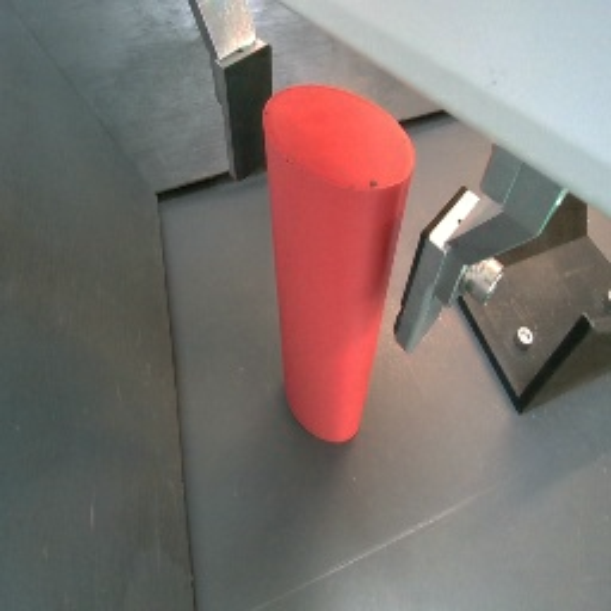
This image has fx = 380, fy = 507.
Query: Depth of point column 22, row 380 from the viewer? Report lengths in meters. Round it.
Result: about 0.17 meters
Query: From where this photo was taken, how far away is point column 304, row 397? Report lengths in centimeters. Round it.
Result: about 21 centimeters
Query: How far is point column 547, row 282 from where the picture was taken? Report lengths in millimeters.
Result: about 274 millimeters
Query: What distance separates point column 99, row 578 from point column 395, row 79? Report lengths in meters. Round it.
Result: about 0.36 meters
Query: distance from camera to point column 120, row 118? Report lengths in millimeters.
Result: about 312 millimeters
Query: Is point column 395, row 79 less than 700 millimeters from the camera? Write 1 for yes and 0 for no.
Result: 1
